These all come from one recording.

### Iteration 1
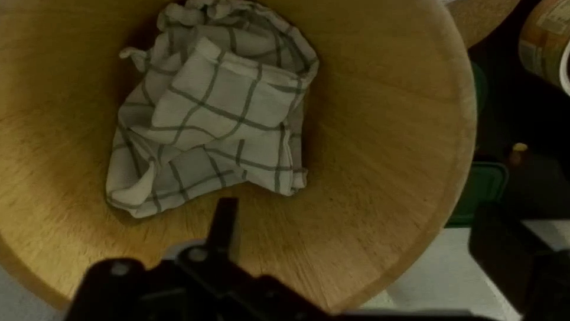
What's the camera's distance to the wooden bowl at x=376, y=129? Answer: Depth: 33.5 cm.
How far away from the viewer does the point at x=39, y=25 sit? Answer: It's roughly 22.4 cm from the lens.
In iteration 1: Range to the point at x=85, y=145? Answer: It's roughly 32.5 cm from the lens.

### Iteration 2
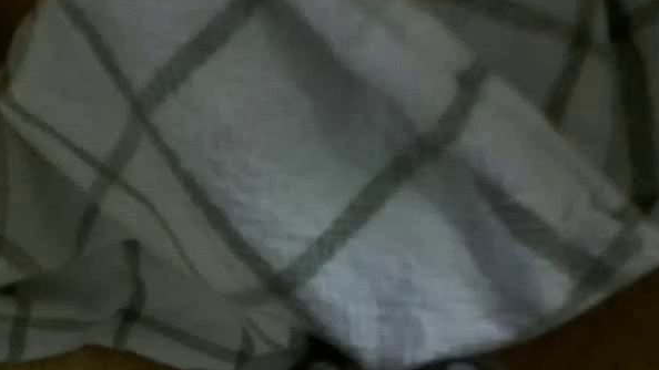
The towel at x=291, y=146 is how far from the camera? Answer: 12.9 cm or so.

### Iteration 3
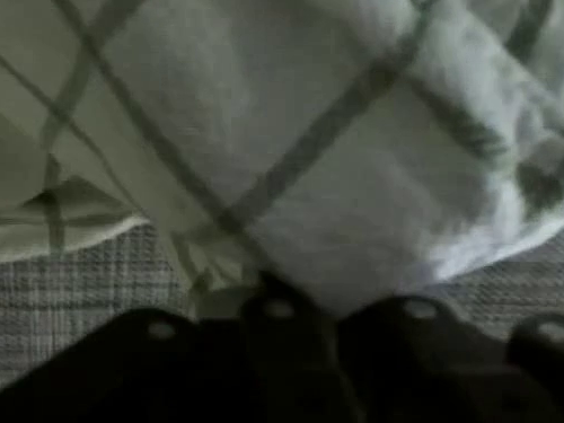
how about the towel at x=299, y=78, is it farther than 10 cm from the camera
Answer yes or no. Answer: yes
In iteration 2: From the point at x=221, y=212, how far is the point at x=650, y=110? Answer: Best guess: 8.1 cm.
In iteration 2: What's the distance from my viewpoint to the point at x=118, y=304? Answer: 22.9 cm from the camera.
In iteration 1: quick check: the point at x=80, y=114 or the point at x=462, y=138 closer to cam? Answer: The point at x=462, y=138 is nearer the lens.
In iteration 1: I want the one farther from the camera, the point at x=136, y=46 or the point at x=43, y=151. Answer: I'd go with the point at x=136, y=46.
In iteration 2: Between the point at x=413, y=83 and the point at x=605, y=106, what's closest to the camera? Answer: That would be the point at x=413, y=83.
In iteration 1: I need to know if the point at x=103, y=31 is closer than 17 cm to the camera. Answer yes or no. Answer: no
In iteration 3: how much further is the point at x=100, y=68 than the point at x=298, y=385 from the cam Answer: Just about 2.5 cm.
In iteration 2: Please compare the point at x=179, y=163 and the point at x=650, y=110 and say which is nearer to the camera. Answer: The point at x=179, y=163.
